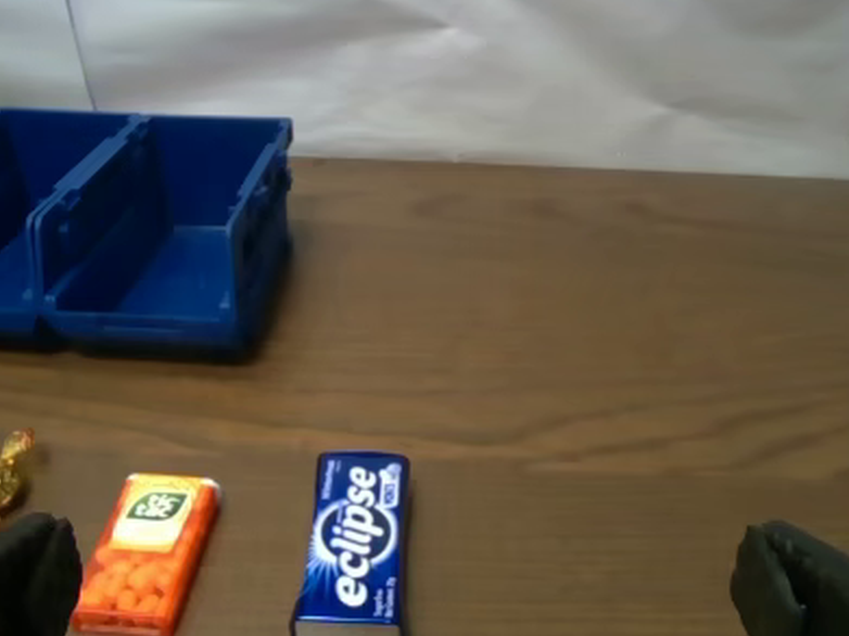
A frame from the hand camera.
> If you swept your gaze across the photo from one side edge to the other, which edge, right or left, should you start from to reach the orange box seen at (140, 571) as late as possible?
right
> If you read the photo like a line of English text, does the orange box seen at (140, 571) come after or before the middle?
before
